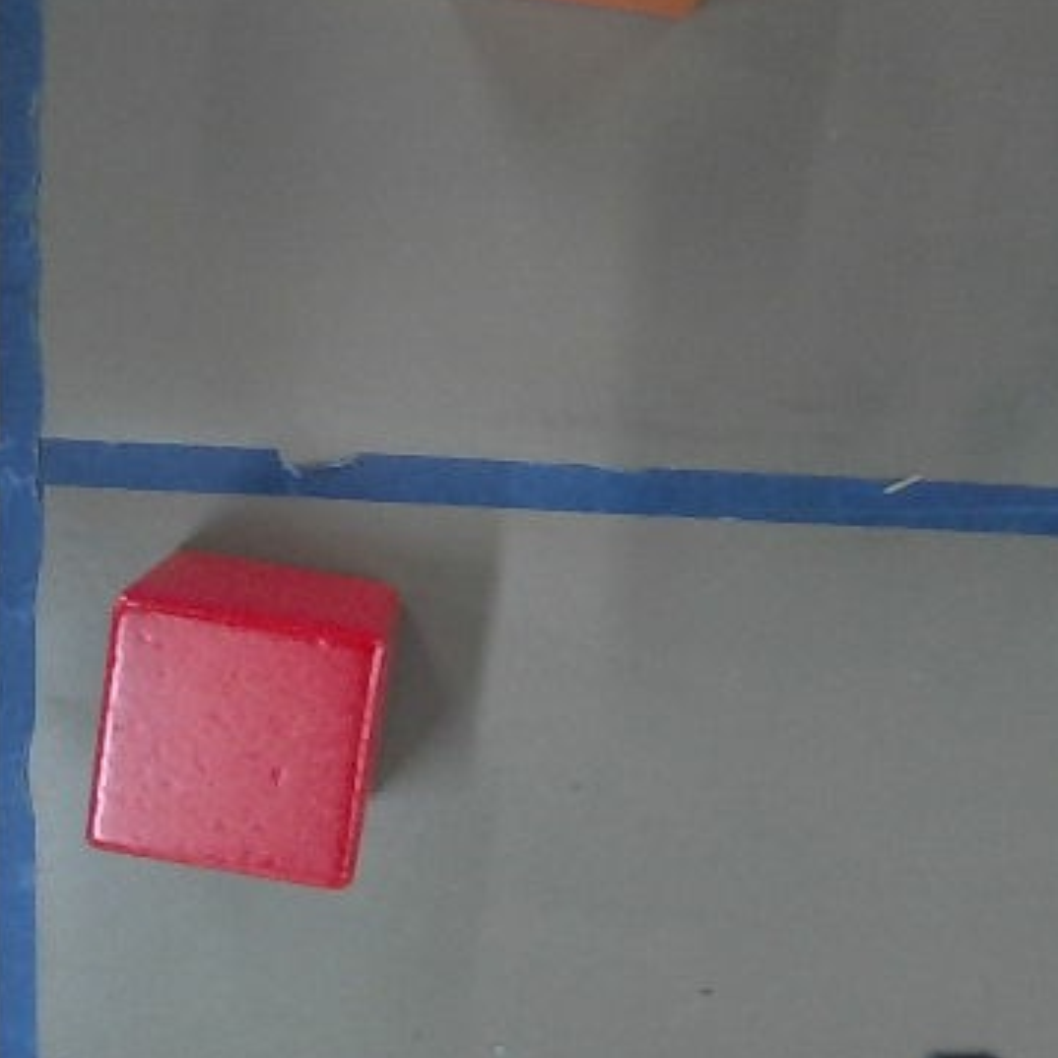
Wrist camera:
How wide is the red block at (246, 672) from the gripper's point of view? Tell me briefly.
The real-world width of the red block at (246, 672) is close to 0.05 m.
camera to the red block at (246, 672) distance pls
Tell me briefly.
The distance between the lens and the red block at (246, 672) is 0.23 m.
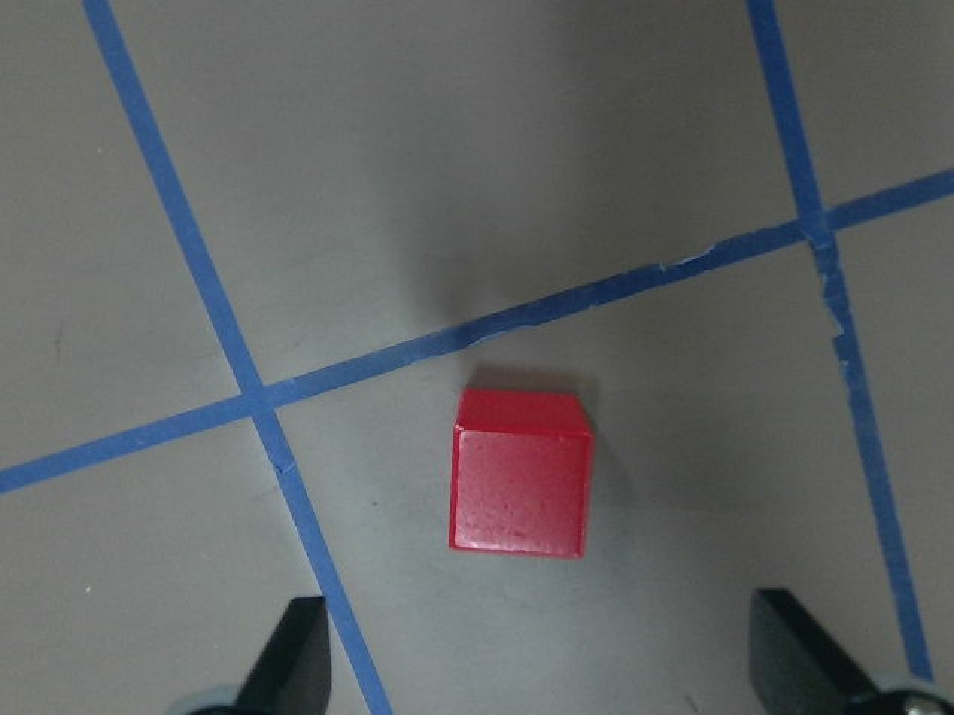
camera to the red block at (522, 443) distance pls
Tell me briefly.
The distance between the lens and the red block at (522, 443) is 0.24 m.
